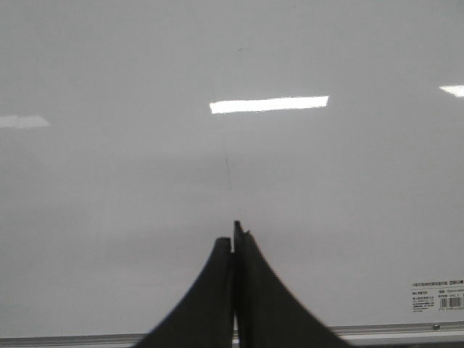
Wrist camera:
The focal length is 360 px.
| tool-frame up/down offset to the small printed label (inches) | down by 5.8 |
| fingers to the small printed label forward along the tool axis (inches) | 6.3 |
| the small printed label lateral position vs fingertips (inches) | right by 7.2 |
